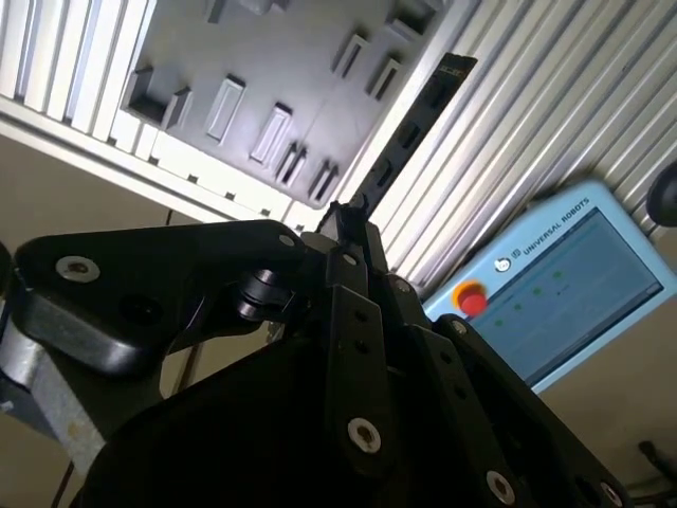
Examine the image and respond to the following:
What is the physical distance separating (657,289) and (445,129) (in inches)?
12.40

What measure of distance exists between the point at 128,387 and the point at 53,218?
446 mm

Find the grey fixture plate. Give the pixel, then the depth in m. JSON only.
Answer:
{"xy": [264, 64], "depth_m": 0.359}

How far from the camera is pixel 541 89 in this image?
392 millimetres

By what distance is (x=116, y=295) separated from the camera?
0.230 feet

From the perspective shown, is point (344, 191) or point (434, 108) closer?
point (434, 108)

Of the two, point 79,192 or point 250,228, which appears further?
point 79,192

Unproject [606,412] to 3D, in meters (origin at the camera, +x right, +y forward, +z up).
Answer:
(1.216, 1.868, -0.717)

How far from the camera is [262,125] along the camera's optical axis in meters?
0.383

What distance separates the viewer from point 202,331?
0.311 ft

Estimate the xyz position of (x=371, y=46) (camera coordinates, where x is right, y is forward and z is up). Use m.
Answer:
(0.030, 0.358, 0.178)

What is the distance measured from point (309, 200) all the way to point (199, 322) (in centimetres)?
33.3

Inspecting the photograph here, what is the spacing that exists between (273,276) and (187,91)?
0.317 metres

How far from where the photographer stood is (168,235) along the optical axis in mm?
90

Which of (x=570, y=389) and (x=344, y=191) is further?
(x=570, y=389)

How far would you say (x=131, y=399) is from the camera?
0.066m

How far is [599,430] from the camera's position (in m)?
1.932

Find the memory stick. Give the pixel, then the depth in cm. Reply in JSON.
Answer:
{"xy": [415, 122], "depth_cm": 15.1}

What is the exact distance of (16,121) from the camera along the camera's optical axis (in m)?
0.380
